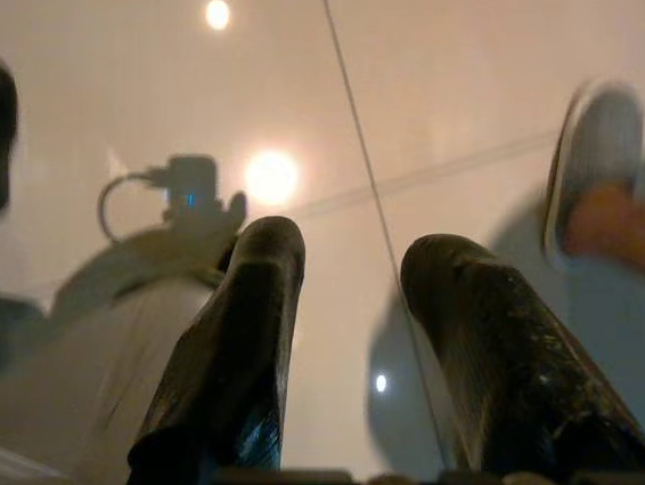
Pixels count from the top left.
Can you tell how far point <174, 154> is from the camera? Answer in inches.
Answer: 22.7 inches
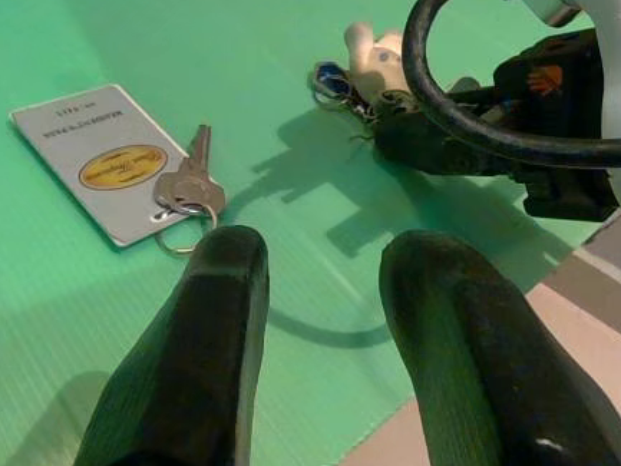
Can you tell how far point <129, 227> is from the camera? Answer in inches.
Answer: 7.6 inches
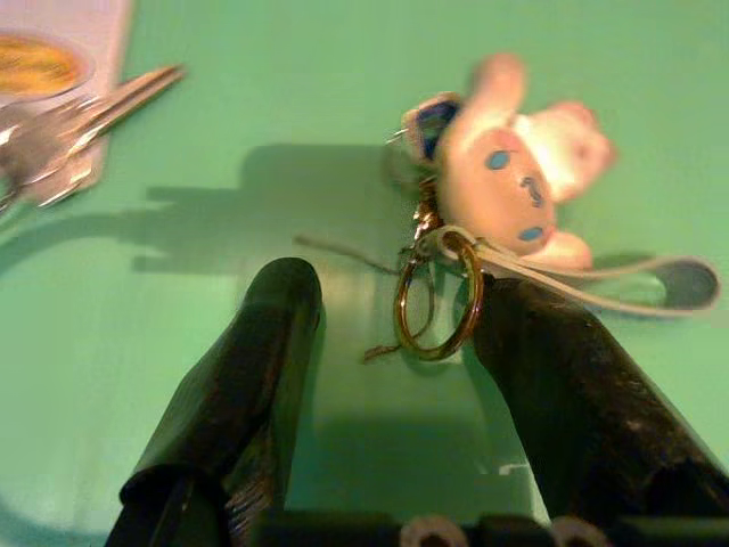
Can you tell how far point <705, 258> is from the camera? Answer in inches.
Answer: 4.6 inches
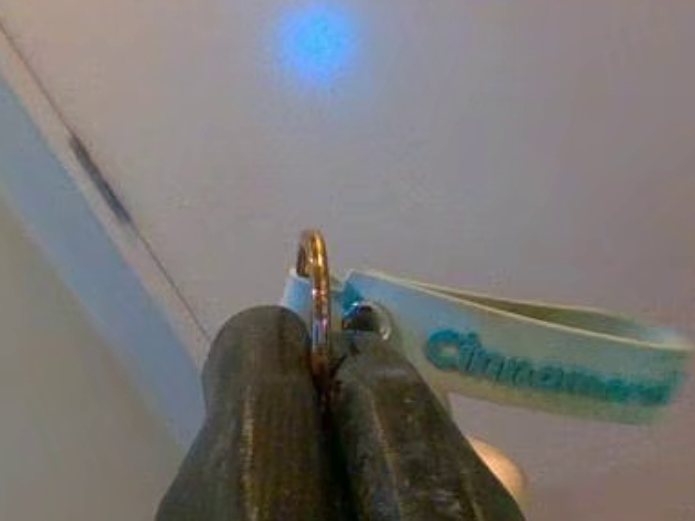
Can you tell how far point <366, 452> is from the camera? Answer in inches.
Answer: 2.6 inches
